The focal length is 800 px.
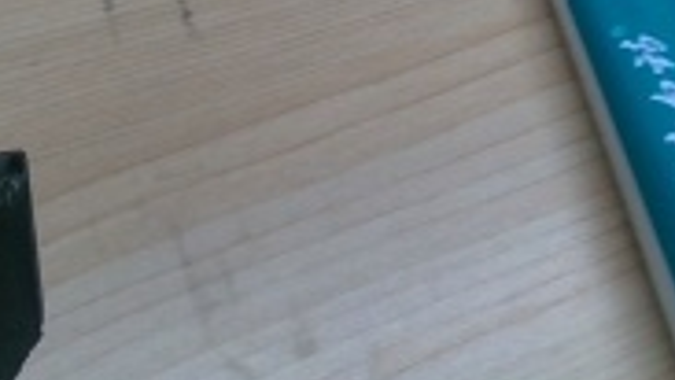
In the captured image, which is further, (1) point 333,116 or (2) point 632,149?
(1) point 333,116

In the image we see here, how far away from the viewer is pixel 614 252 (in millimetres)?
204

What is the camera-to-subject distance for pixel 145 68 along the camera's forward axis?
221mm

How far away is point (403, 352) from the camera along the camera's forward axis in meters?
0.191

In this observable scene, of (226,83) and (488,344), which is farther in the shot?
(226,83)

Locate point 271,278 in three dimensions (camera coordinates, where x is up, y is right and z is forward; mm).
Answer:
(-21, -16, 197)

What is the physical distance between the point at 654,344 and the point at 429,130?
0.076 meters

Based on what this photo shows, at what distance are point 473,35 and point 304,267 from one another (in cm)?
8.6

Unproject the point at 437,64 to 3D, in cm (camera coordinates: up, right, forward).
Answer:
(3.6, 2.8, 22.6)

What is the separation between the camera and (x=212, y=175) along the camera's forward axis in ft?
0.683

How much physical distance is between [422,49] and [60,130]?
103 millimetres

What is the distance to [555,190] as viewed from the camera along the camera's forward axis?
0.211 meters

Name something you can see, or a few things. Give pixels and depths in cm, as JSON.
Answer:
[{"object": "toothpaste tube", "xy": [639, 75], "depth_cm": 20.0}]

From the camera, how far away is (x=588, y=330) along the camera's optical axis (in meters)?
0.195

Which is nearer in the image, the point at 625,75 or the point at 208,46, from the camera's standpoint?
the point at 625,75

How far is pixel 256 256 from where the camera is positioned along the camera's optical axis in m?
0.199

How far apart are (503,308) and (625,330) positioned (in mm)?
29

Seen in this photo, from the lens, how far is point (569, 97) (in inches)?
8.79
